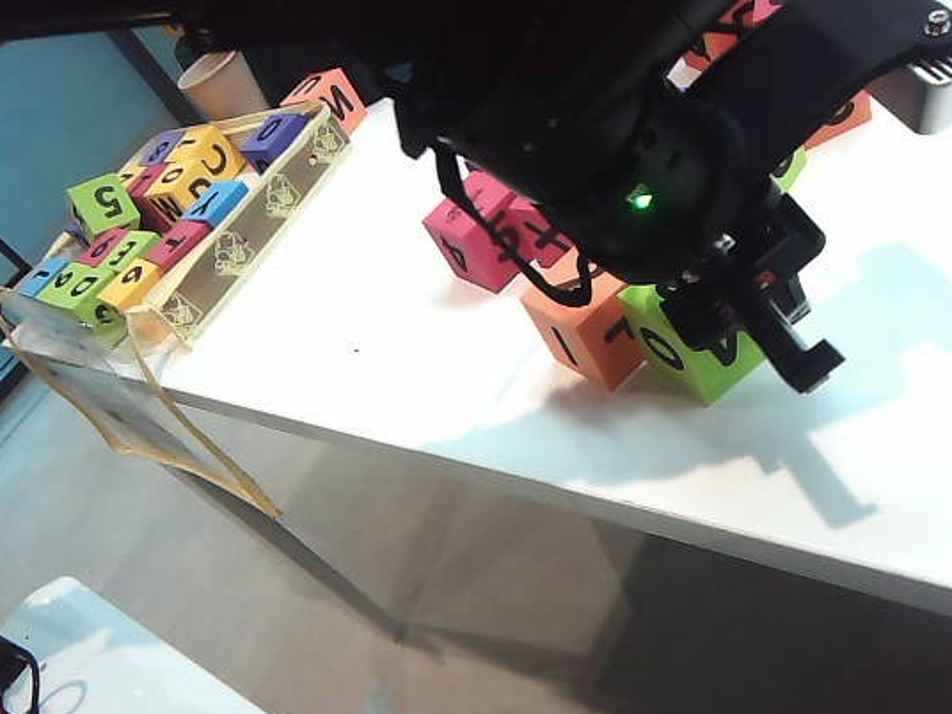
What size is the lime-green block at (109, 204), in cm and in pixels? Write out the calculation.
Actual size ≈ 5.5 cm
Opposite edges: (76, 218), (129, 196)
Size in pixels = √((129 - 76)² + (218 - 196)²) = 57 px
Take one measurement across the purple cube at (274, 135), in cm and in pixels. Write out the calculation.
Actual size ≈ 6.1 cm
Opposite edges: (250, 160), (296, 114)
Size in pixels = √((296 - 250)² + (160 - 114)²) = 65 px
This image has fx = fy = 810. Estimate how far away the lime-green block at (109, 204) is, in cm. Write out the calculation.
Depth = focal length · actual size / size in pixels = 810 · 5.5 / 57 = 78.2 cm
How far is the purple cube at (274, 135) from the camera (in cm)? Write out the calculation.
Depth = focal length · actual size / size in pixels = 810 · 6.1 / 65 = 76.0 cm
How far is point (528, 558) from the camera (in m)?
1.33
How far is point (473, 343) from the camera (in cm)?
50.5
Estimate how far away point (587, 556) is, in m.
1.28
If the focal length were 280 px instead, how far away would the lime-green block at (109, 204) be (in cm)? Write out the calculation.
Depth = focal length · actual size / size in pixels = 280 · 5.5 / 57 = 27.0 cm
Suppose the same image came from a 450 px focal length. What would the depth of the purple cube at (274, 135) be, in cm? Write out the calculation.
Depth = focal length · actual size / size in pixels = 450 · 6.1 / 65 = 42.2 cm
